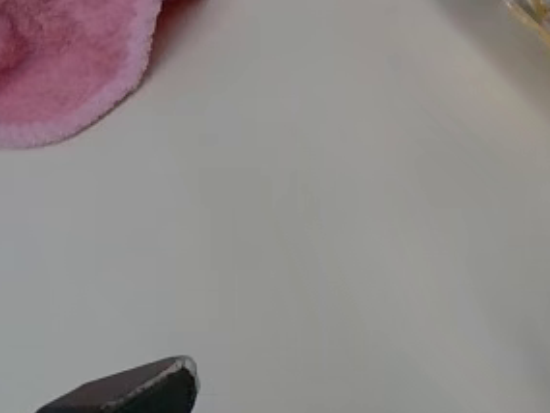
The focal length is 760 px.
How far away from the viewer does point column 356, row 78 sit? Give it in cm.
Roughly 26 cm.
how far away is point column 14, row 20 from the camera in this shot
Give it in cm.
33 cm, roughly.
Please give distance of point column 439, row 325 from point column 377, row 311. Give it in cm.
That's roughly 2 cm.
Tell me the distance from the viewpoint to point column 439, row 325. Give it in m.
Approximately 0.18 m.
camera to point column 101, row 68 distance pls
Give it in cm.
The depth is 32 cm.
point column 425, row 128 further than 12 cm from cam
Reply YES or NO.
YES.
